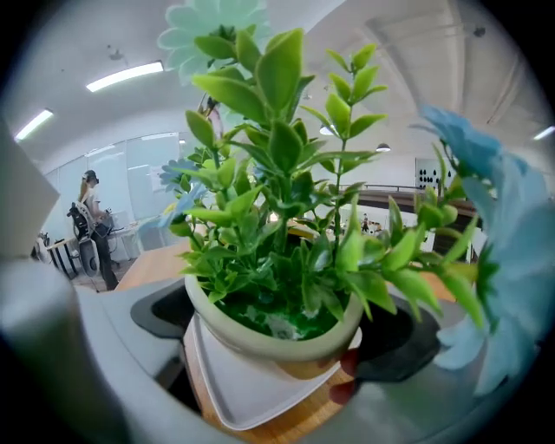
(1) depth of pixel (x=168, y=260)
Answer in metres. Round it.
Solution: 0.50 metres
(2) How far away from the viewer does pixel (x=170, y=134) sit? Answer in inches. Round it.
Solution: 76 inches
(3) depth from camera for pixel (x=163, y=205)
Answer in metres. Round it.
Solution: 2.16 metres
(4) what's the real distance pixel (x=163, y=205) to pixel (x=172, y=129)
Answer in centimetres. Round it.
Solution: 155 centimetres
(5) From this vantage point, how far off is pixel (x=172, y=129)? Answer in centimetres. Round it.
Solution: 192 centimetres
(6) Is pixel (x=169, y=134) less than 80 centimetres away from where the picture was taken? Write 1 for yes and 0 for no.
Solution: 0
